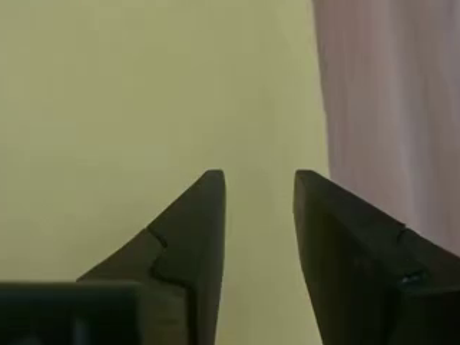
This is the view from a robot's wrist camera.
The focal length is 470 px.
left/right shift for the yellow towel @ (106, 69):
Left: 1.9 inches
